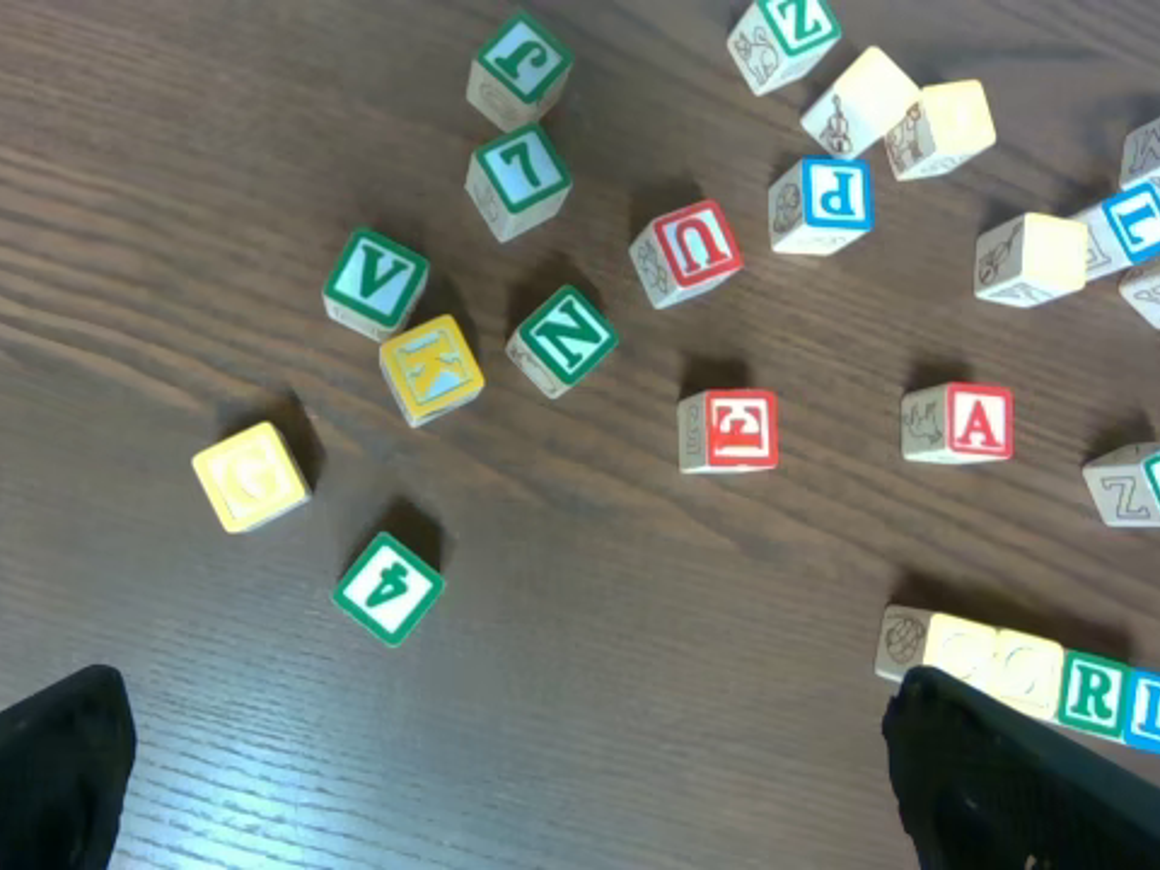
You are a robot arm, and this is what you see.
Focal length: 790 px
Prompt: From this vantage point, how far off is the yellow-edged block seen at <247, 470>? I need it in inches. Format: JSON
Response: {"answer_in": 10.8}

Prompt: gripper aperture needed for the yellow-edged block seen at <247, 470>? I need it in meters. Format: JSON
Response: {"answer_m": 0.030}

